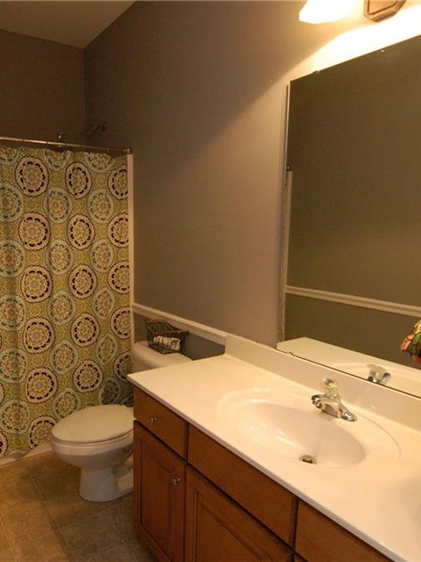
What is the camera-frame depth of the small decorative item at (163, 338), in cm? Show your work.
Edges: (145, 334), (187, 334)
Real size across the view ≈ 24.8 cm
Apparent size = 187 − 145 = 42 px
Focal length ≈ 370 px
Distance from the camera = focal length × real size ÷ apparent size = 370 × 24.8 ÷ 42 = 218.5 cm
